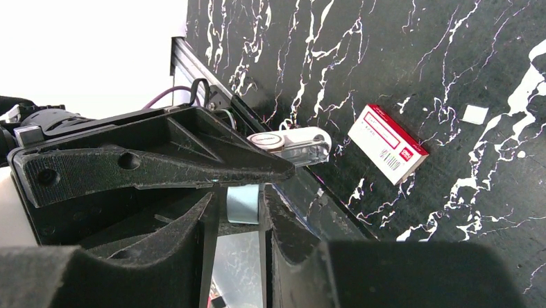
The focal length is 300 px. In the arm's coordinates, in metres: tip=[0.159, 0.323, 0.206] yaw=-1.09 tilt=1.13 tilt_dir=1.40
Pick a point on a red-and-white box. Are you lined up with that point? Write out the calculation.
Red-and-white box: at (387, 144)
Where the gripper would land, going straight down: (441, 148)
Offset right in the picture ≈ -0.039 m
Offset up in the picture ≈ -0.002 m
Picture right, in the arm's axes = (cos(yaw), sin(yaw)) = (cos(-1.09), sin(-1.09)) = (0.462, -0.887)
Picture up, in the arm's axes = (-sin(yaw), cos(yaw)) = (0.887, 0.462)
Move = offset right × picture right + offset up × picture up = -0.039 × (0.462, -0.887) + (-0.002) × (0.887, 0.462) = (-0.020, 0.034) m
Goal = tip + move = (0.159, 0.323) + (-0.020, 0.034) = (0.139, 0.357) m
Distance to move = √((-0.020)² + 0.034²) = 0.039 m
Lined up (within 0.02 m)? 0.039 ≥ 0.02, so no
